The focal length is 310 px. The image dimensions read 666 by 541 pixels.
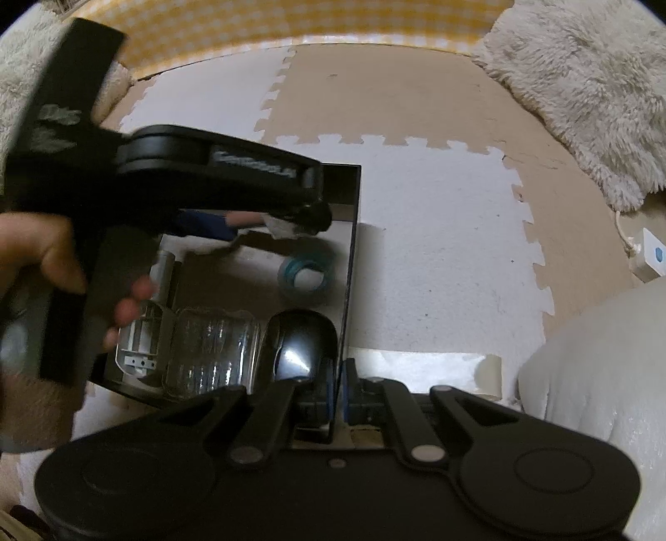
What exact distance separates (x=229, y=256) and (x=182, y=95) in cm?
35.3

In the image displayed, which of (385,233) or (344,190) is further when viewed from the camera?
(385,233)

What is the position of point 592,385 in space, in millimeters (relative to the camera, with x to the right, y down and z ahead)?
(144, 55, 126)

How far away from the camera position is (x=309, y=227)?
0.182 meters

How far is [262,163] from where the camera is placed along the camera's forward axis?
11.7 cm

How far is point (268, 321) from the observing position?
0.208 metres

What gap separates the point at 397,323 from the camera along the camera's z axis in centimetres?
22.7

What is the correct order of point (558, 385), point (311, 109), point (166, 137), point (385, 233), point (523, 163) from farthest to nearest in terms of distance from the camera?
1. point (311, 109)
2. point (523, 163)
3. point (385, 233)
4. point (558, 385)
5. point (166, 137)

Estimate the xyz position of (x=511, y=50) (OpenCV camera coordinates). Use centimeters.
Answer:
(24.6, -34.3, 29.3)

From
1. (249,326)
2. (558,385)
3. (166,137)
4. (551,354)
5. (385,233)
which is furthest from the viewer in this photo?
(385,233)

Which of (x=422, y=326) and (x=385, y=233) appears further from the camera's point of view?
(x=385, y=233)

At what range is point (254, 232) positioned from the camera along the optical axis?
0.260 metres

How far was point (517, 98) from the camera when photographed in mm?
333

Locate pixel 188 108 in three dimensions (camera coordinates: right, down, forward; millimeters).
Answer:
(-225, -267, 362)

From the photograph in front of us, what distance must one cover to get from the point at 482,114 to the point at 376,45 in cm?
24.3

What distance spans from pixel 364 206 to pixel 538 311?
17.9 centimetres

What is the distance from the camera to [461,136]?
305 millimetres

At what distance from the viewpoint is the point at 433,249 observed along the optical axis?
0.250 m

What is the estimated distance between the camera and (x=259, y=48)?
0.425 metres

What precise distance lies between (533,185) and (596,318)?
0.573 feet

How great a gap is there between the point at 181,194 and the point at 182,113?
14.54 inches

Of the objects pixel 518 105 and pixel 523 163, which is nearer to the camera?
pixel 523 163

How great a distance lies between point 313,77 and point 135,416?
0.459m
